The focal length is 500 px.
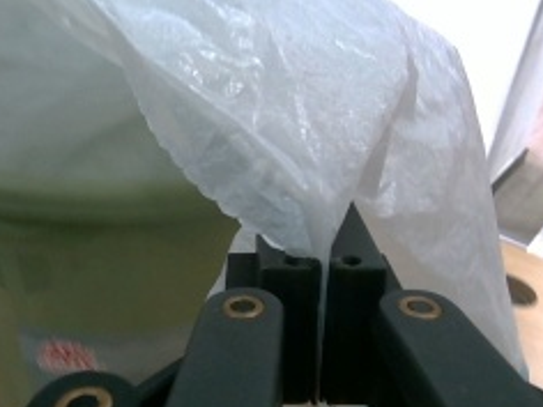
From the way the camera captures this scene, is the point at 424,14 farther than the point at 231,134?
Yes

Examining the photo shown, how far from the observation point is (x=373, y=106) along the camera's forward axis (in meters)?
0.107

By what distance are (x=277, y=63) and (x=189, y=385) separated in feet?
0.233

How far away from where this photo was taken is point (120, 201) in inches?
6.12

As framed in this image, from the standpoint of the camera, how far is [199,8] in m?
0.113

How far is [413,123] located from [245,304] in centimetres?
7.3

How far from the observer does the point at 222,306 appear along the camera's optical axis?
0.071 m

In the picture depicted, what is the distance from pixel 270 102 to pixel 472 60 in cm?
175.3

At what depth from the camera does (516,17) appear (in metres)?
1.546

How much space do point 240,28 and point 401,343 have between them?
77 mm

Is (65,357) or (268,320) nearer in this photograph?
(268,320)

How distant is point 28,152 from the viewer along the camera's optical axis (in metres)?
0.163

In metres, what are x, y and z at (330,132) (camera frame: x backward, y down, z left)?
(-0.097, -0.014, -0.011)

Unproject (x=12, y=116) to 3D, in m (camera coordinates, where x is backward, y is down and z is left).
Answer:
(-0.159, -0.028, 0.084)

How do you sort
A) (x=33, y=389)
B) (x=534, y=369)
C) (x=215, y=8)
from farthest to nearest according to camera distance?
(x=534, y=369), (x=33, y=389), (x=215, y=8)

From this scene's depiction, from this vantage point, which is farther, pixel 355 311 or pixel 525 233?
pixel 525 233

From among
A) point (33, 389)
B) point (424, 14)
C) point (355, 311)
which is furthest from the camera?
point (424, 14)

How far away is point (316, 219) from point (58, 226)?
0.106 m

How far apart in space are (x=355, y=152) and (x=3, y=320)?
0.559 feet

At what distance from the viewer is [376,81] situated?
4.48 inches

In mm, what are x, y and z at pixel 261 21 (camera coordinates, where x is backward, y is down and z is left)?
(-115, -42, 2)

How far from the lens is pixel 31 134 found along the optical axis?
0.161 meters

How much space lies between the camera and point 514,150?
6.845 feet
